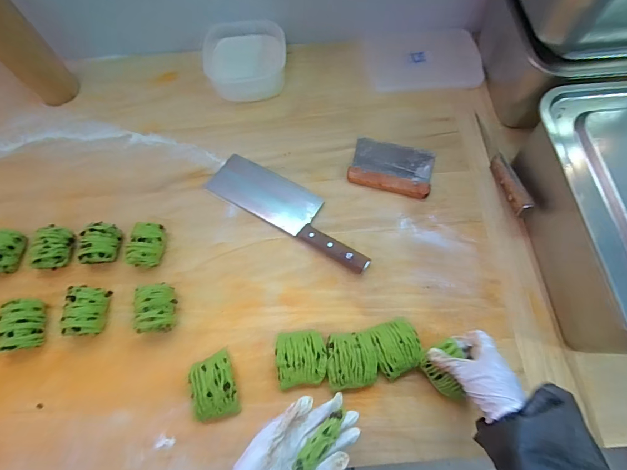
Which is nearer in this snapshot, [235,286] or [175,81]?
[235,286]

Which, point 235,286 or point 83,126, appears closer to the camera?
point 235,286

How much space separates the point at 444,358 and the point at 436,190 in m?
0.300

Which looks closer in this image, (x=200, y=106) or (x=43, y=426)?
(x=43, y=426)

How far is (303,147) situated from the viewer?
66.5 centimetres

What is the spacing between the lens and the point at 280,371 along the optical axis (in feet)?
1.595

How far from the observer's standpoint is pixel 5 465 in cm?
46.4

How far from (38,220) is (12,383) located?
0.266 metres

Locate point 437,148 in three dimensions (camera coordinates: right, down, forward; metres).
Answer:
(0.234, -0.163, 0.650)

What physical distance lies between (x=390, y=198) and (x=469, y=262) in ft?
0.552

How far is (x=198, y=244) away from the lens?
23.19 inches

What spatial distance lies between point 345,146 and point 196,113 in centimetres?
30.7

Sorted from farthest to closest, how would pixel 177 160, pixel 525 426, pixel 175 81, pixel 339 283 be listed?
pixel 175 81, pixel 177 160, pixel 339 283, pixel 525 426

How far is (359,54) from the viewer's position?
28.10 inches

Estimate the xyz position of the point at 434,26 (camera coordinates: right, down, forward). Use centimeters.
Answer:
(24.0, -41.4, 68.3)

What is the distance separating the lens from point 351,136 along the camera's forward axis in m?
0.673

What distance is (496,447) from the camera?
378 millimetres

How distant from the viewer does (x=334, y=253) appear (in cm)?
55.9

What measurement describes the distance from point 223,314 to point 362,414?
0.255 meters

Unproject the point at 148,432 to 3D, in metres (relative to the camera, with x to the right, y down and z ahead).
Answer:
(-0.235, 0.280, 0.489)

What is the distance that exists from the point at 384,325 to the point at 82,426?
459 mm

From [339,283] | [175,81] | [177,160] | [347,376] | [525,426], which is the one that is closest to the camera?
[525,426]

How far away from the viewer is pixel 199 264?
0.574 m
